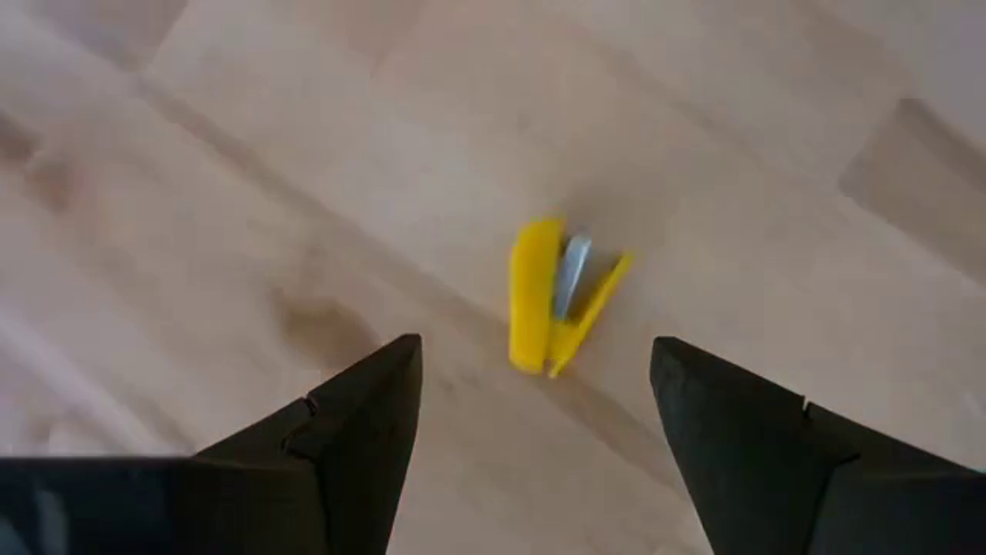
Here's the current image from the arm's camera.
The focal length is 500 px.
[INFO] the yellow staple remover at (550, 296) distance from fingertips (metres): 0.03
